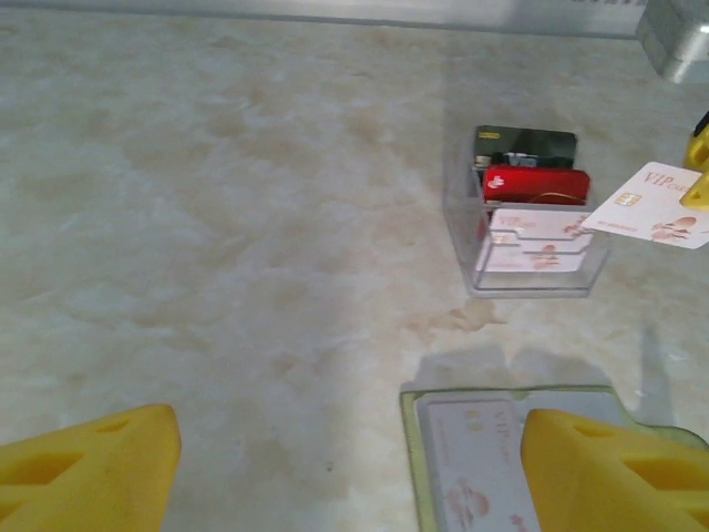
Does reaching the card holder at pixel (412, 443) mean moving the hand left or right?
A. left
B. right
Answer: B
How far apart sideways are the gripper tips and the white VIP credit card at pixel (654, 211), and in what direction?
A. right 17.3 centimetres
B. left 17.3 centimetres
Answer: A
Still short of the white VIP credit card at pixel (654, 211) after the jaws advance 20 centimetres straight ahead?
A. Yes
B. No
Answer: B
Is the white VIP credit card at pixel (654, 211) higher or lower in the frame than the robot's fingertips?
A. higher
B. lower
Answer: A
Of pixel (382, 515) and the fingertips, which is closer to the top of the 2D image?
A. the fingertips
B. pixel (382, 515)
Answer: A
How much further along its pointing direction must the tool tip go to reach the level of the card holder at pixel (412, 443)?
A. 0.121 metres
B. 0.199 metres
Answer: A
